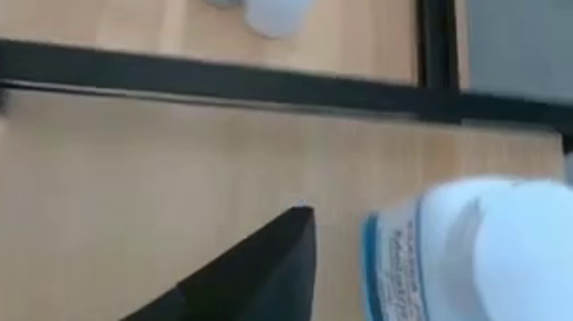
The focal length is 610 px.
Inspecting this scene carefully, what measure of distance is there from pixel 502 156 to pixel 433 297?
3.68 inches

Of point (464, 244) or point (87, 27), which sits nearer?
point (464, 244)

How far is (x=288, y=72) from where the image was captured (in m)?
0.179

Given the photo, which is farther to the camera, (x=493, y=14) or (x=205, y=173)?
(x=493, y=14)

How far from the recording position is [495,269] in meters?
0.125

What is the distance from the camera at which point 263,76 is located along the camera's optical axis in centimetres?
17.8

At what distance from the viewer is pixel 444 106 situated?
18.8cm

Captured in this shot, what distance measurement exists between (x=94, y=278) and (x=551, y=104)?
15.8cm

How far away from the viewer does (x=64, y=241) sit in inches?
7.47

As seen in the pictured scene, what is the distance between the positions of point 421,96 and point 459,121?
0.052 ft

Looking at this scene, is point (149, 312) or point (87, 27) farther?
point (87, 27)

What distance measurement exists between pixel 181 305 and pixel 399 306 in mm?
104

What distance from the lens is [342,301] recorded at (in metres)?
0.200

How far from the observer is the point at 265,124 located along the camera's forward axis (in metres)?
0.208

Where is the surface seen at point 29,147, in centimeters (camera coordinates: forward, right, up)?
(19.3, -7.4, 0.4)

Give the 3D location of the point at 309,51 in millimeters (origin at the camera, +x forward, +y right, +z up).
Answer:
(378, 15, 68)

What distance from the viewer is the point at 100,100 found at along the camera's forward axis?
0.654 feet

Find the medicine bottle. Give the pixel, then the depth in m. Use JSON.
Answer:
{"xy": [476, 295], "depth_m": 0.127}
